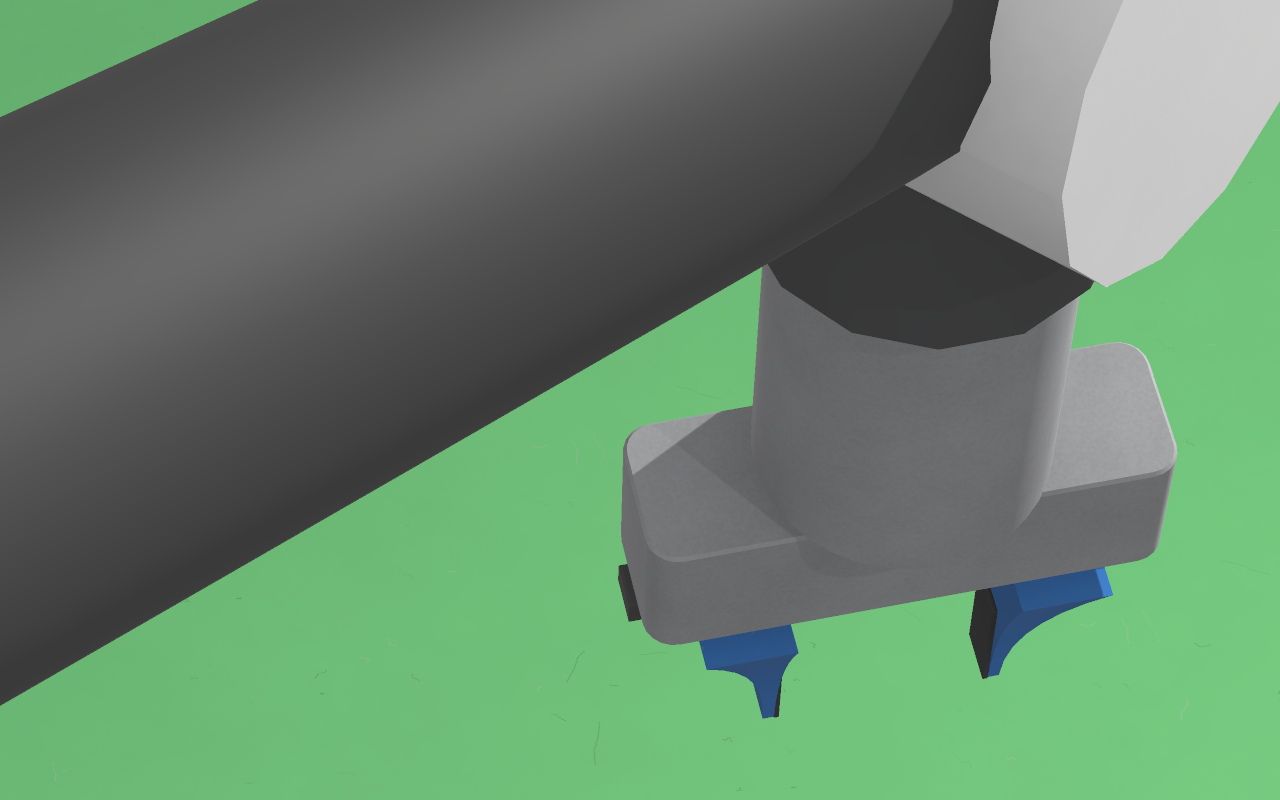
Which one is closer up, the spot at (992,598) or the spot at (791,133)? The spot at (791,133)
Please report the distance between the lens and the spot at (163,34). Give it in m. ~2.566 meters
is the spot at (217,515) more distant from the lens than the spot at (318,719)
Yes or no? No
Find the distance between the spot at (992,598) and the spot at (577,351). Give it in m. ~0.283 meters
